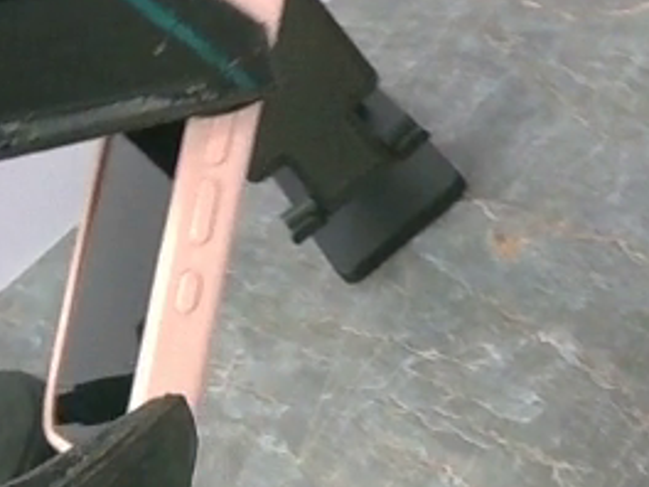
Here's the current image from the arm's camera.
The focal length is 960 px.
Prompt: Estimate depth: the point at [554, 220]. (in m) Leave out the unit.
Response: 0.381

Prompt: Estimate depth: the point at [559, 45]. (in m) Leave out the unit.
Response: 0.443

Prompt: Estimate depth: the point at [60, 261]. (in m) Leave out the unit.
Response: 0.587

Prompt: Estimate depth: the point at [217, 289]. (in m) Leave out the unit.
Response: 0.169

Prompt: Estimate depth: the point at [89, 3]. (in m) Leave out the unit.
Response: 0.156

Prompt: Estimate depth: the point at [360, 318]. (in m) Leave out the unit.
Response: 0.413

